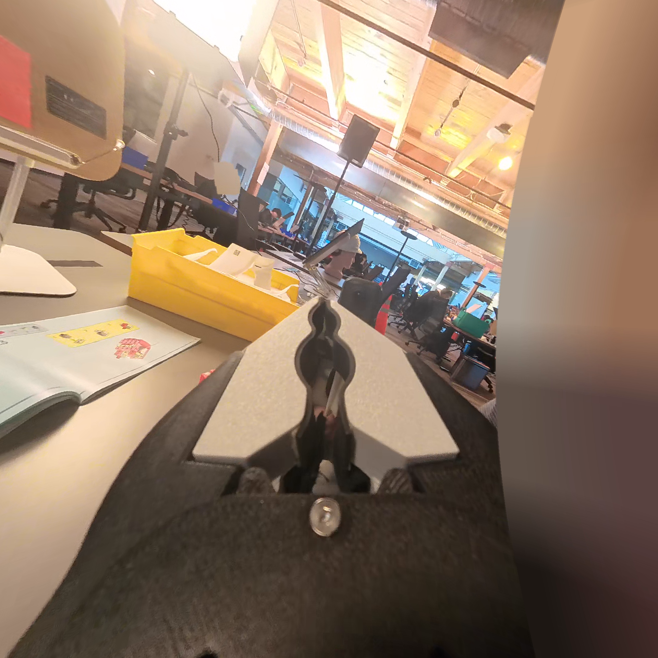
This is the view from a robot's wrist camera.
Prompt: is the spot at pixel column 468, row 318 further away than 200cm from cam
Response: yep

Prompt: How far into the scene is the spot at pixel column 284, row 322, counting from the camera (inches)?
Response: 4.4

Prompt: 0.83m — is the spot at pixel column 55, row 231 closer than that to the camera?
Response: yep

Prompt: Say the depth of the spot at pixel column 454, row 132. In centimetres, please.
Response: 442.1

